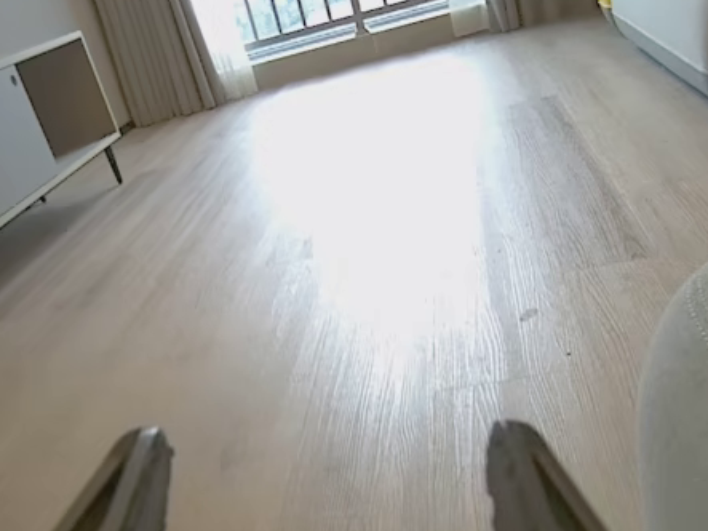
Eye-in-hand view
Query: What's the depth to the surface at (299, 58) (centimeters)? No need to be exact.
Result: about 350 cm
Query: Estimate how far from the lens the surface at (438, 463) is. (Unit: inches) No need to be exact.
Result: about 36 in
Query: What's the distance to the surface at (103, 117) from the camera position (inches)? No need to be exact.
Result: about 98 in
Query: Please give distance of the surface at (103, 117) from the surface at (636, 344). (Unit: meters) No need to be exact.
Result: about 1.95 m
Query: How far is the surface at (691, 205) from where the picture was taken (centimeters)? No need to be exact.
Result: about 136 cm
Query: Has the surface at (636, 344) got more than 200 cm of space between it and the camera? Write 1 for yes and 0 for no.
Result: 0
